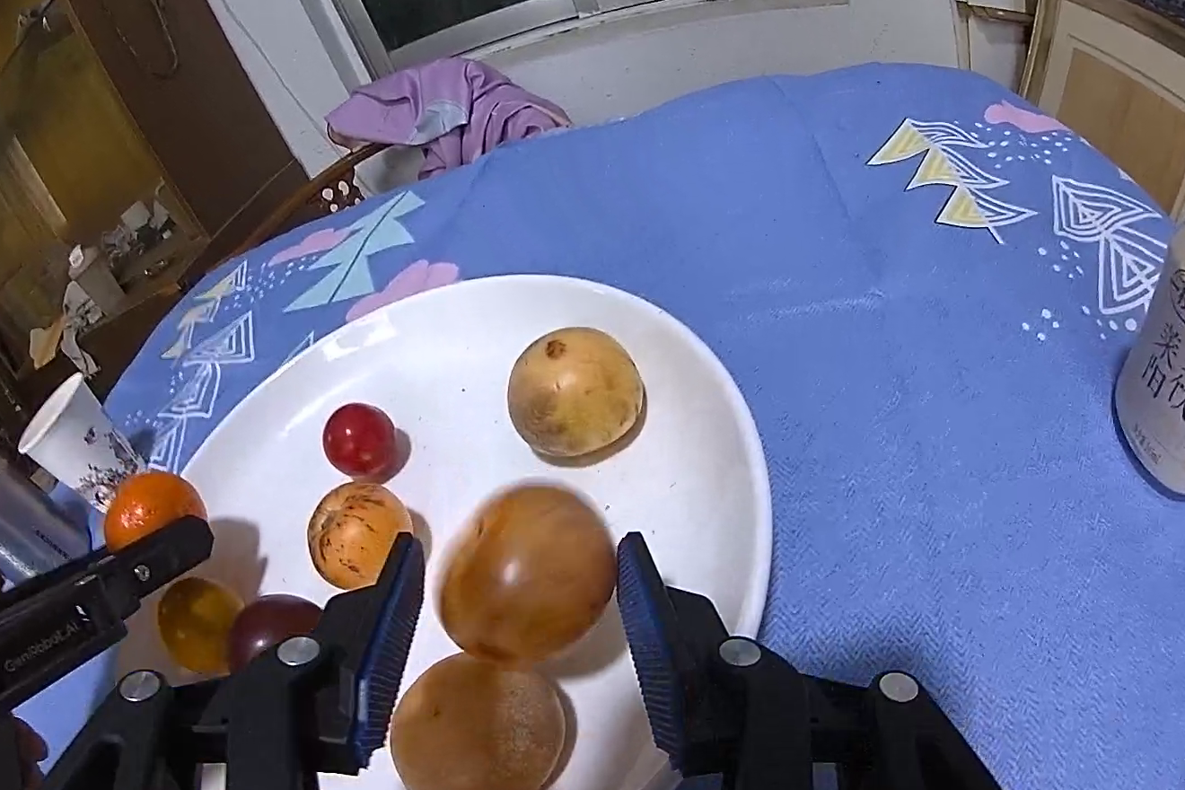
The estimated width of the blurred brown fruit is 1.4 inches.
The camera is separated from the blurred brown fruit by 4.2 inches.
